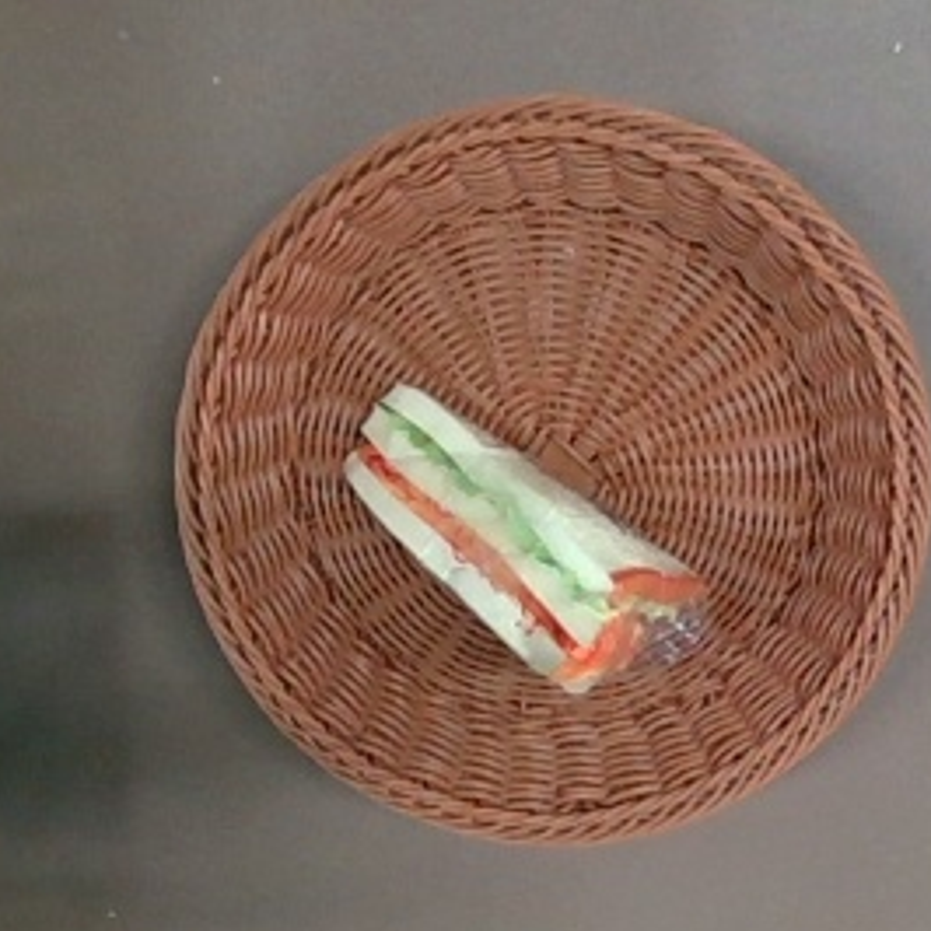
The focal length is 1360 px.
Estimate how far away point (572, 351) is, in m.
0.547
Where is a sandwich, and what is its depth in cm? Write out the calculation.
Position in the image: (516, 533)
Endpoints: (476, 612), (560, 487)
Size in the image = sqrt((560 - 476)**2 + (612 - 487)**2) = 151 px
Actual size ~ 5.5 cm
Depth = focal length * actual size / size in the image = 1360 * 5.5 / 151 = 49.5 cm
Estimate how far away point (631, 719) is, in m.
0.593
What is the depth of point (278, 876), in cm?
64.1
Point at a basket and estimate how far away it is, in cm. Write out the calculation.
Position in the image: (750, 337)
Endpoints: (180, 540), (930, 404)
Size in the image = sqrt((930 - 180)**2 + (540 - 404)**2) = 762 px
Actual size ~ 29.5 cm
Depth = focal length * actual size / size in the image = 1360 * 29.5 / 762 = 52.7 cm
